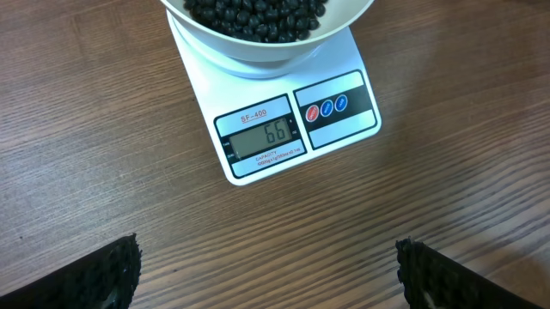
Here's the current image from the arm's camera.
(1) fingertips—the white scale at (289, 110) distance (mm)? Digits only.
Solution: 165
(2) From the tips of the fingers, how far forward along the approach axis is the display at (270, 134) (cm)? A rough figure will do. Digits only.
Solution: 15
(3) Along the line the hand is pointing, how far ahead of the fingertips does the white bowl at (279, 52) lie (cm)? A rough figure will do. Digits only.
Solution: 11
